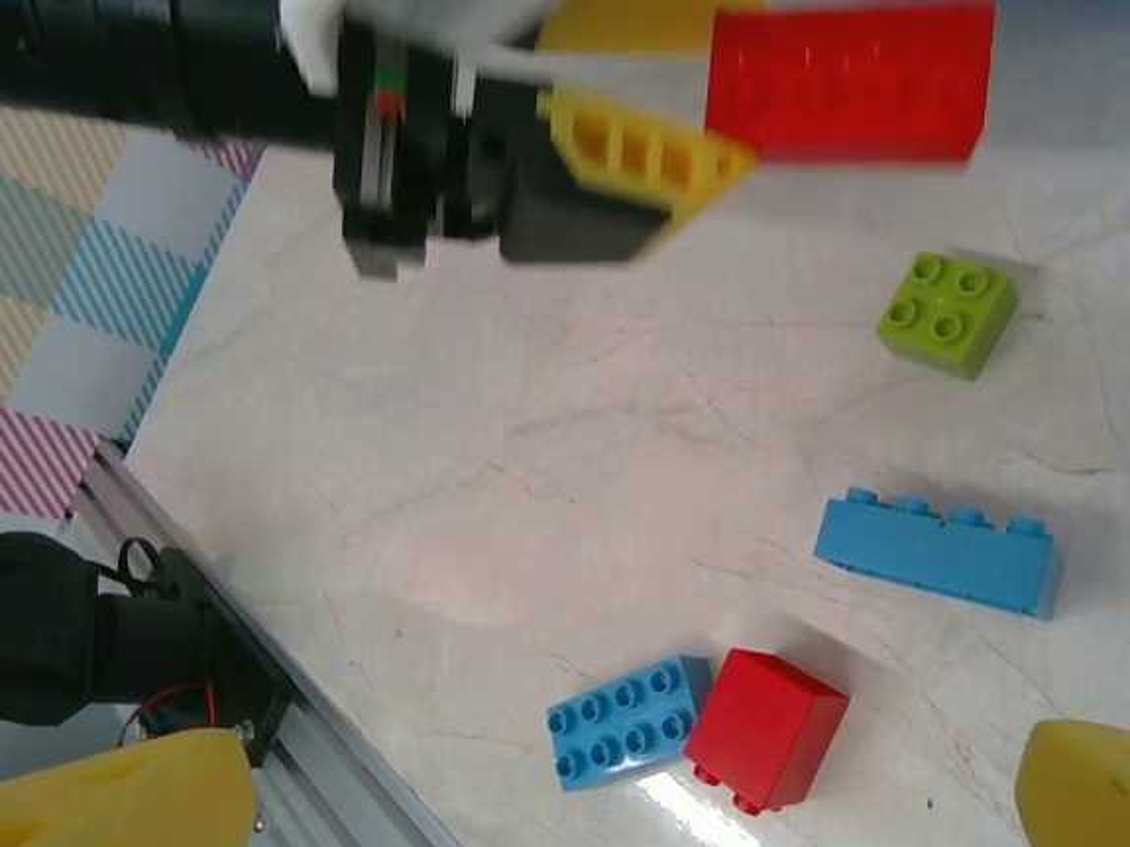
The distance from the camera to the green lego at column 950, row 311 is two hundred forty-six millimetres.
The span of the green lego at column 950, row 311 from edge to edge is thirty-six millimetres.
The actual distance between the long blue lego at column 940, row 557 and the red lego at column 765, row 728 is close to seventy-three millimetres.
The estimated depth of the long blue lego at column 940, row 557 from the camera is two hundred eighteen millimetres.
